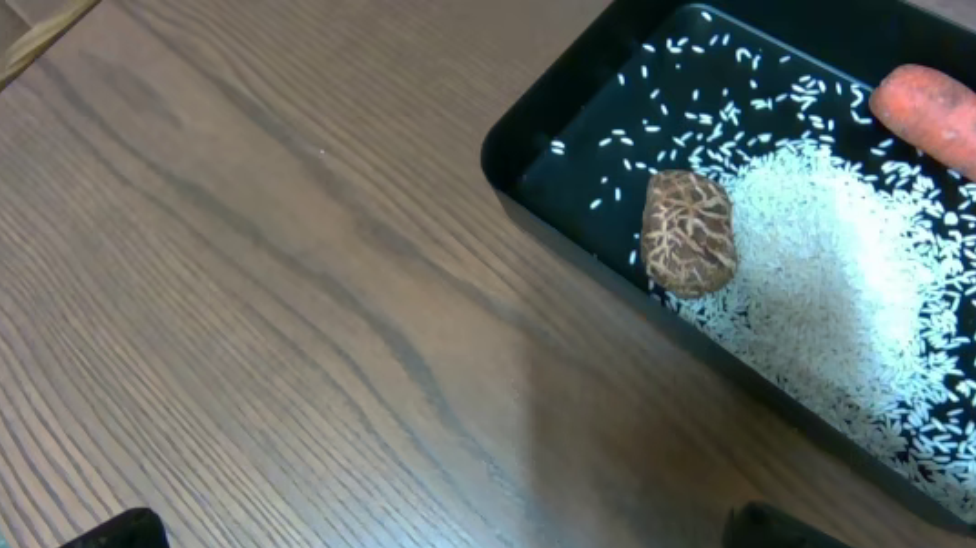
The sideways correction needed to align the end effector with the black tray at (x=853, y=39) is 8 in right.
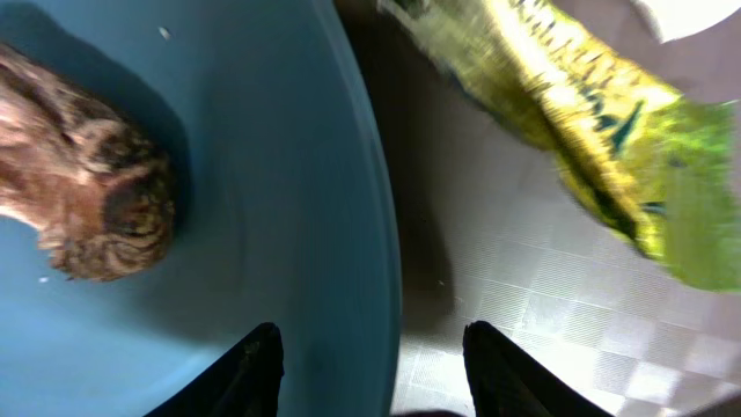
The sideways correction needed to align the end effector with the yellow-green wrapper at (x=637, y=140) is 2 in right.
